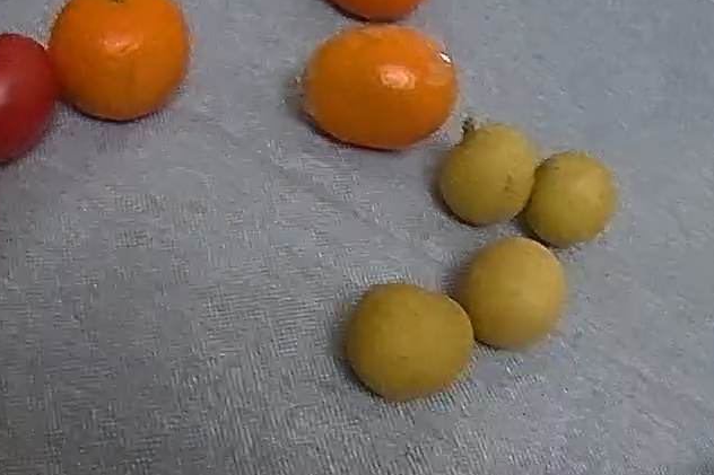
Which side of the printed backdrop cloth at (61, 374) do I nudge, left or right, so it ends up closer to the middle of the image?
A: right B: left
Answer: B
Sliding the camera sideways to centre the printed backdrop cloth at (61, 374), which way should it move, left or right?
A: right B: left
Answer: B
